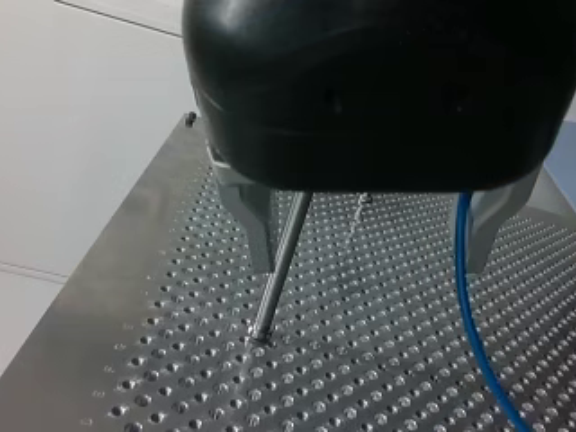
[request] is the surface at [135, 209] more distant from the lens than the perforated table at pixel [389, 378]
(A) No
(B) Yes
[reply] B
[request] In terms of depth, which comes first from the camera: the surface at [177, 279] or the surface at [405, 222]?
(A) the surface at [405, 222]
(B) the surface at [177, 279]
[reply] B
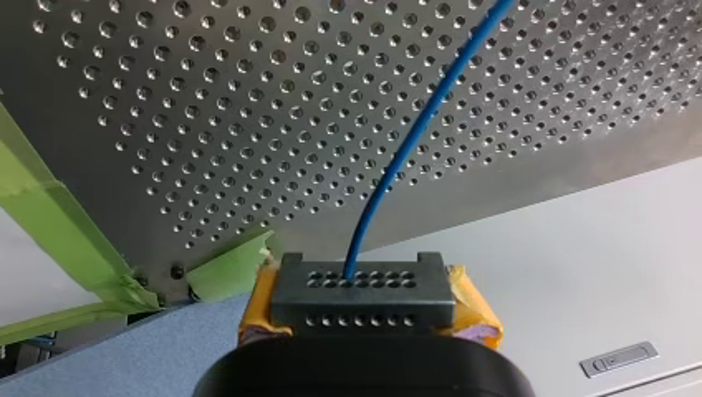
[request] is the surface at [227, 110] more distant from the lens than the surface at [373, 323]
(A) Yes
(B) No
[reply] A
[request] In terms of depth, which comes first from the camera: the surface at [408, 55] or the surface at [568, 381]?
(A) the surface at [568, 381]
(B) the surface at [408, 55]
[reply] B
